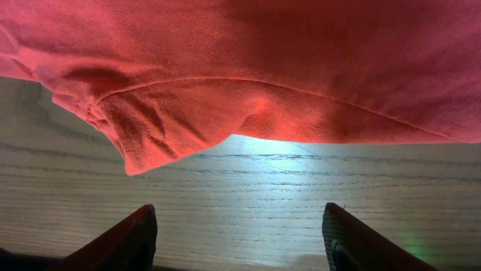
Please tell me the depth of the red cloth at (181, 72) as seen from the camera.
10.9 centimetres
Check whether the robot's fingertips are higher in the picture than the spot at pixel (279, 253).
yes
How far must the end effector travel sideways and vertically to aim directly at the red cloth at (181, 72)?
2.6 centimetres to the left / 5.1 centimetres up
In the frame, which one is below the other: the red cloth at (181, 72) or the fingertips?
the fingertips
